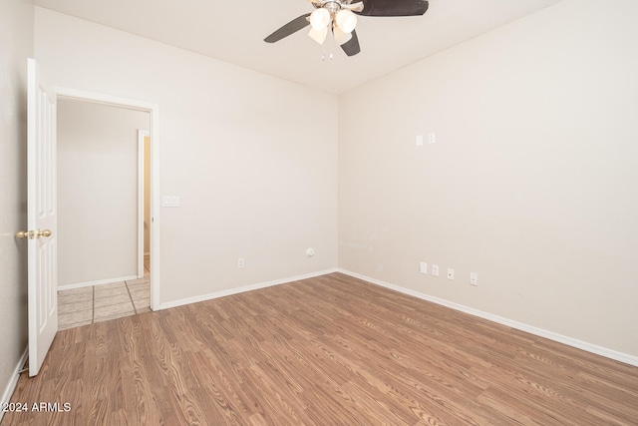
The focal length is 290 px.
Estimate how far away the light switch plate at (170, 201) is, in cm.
302.9
